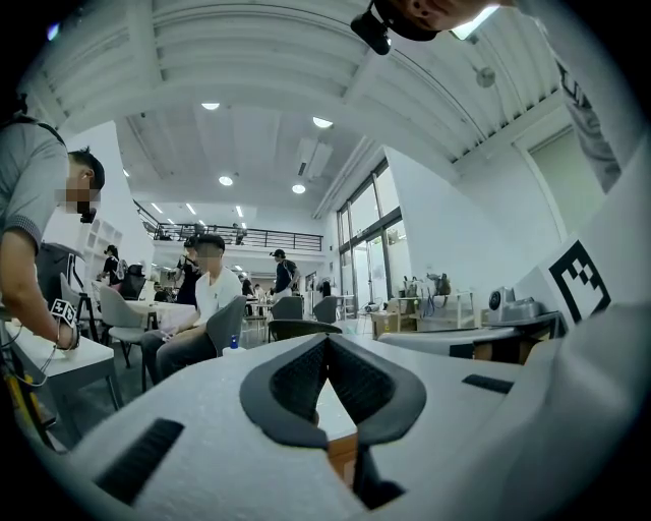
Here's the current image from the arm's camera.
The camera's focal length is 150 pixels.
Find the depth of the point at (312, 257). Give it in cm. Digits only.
626
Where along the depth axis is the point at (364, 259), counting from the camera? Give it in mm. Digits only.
4682
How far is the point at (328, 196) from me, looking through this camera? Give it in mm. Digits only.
5603
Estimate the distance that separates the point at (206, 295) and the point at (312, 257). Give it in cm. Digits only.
540
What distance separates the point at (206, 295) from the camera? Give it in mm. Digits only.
874
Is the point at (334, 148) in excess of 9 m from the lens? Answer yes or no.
no
